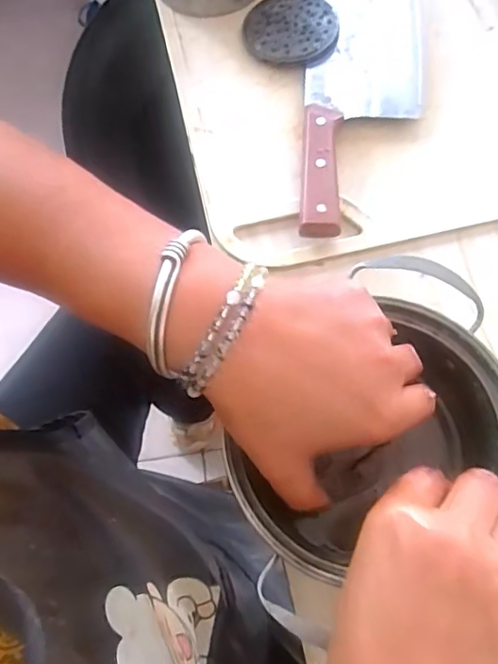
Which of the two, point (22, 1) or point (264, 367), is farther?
point (22, 1)

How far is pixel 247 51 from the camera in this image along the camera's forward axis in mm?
496

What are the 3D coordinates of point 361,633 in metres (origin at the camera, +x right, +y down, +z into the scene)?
(0.042, 0.114, 0.202)

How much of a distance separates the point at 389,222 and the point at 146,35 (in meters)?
0.593

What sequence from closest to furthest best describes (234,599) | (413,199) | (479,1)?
(234,599) < (413,199) < (479,1)

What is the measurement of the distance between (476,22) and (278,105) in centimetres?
18.8

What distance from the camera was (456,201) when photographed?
0.432m

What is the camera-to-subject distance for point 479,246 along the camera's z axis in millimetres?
420

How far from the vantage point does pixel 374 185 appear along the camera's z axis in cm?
43.6

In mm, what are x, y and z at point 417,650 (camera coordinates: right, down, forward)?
(61, 115, 193)

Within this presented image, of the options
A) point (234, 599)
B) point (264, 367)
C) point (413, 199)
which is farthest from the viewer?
point (413, 199)

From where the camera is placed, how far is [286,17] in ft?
1.631

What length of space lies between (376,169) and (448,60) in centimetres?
12.6

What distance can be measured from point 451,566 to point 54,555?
0.601 ft

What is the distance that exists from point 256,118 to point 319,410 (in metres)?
0.307

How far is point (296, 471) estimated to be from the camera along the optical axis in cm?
26.4

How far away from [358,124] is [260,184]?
0.093m

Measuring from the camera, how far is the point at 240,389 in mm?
240

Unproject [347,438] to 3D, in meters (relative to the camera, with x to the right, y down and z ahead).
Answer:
(0.046, 0.050, 0.254)

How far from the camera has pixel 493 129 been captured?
45.1cm

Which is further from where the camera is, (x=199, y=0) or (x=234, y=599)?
(x=199, y=0)

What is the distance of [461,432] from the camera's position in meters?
0.309
